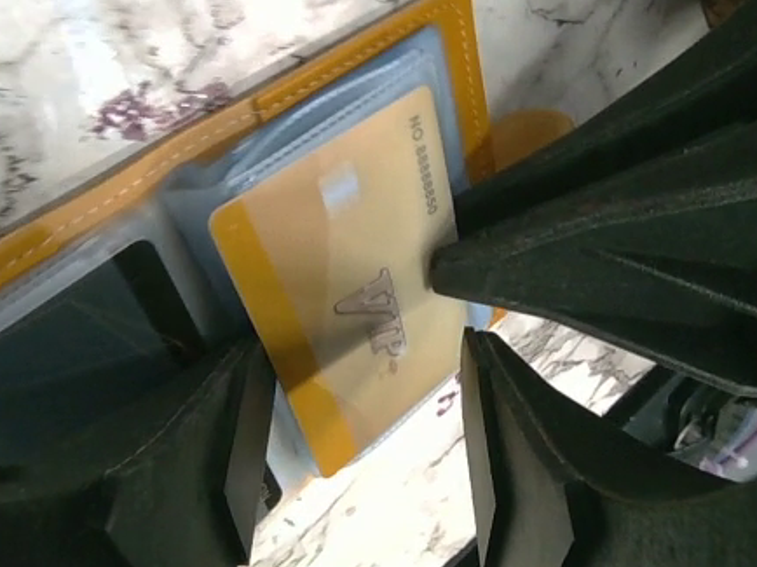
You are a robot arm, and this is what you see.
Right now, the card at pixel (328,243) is 1.0 in from the gripper tips.
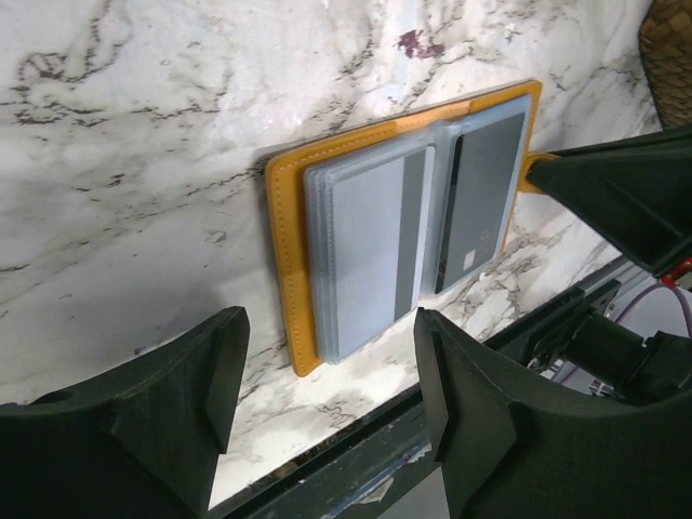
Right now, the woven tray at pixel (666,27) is 10.7 in from the gripper tips.
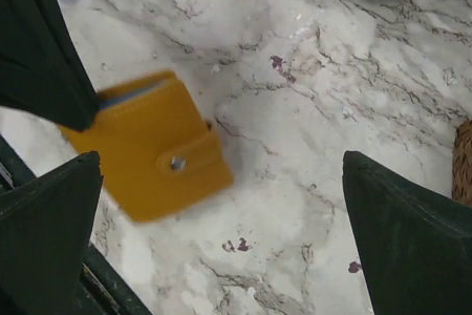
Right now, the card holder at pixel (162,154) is 3.8 in from the gripper tips.
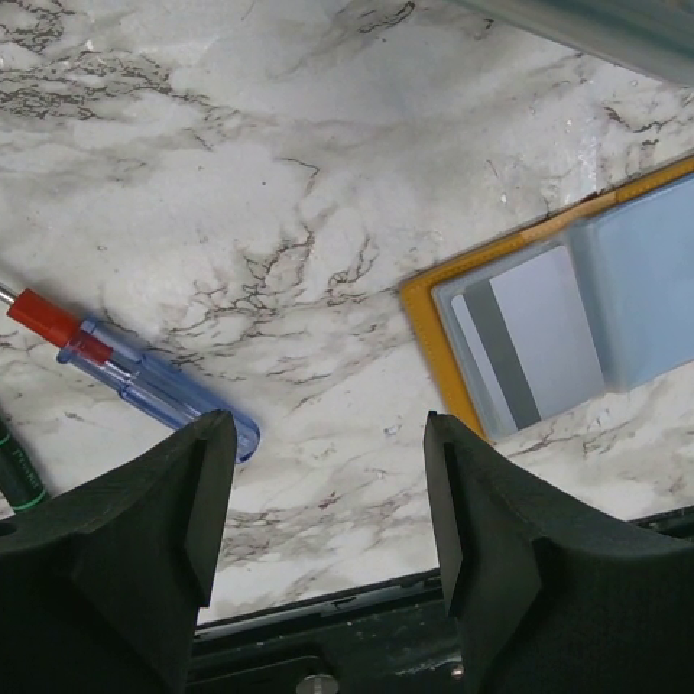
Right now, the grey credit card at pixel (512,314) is 5.3 in from the gripper tips.
